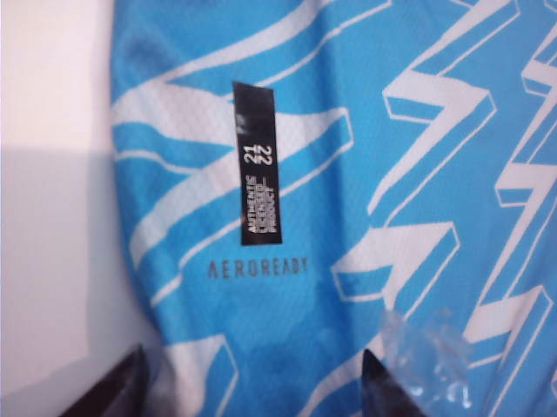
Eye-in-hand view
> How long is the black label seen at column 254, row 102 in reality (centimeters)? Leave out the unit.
4.9
